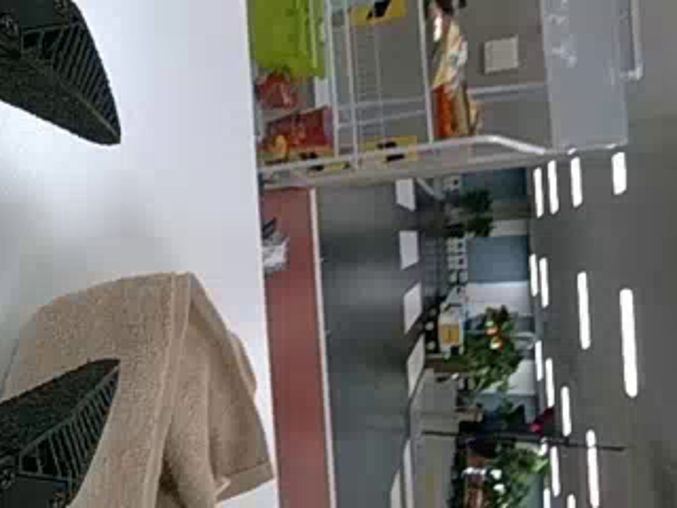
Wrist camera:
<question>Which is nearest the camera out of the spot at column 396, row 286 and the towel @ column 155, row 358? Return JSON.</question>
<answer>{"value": "towel @ column 155, row 358"}</answer>
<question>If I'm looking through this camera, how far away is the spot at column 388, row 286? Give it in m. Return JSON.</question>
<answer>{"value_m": 5.58}</answer>
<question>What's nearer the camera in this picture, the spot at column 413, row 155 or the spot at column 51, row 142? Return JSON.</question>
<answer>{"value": "spot at column 51, row 142"}</answer>
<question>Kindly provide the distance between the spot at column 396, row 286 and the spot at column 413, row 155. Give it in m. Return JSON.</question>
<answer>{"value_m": 4.15}</answer>
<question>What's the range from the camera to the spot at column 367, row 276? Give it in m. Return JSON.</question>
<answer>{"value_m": 4.59}</answer>
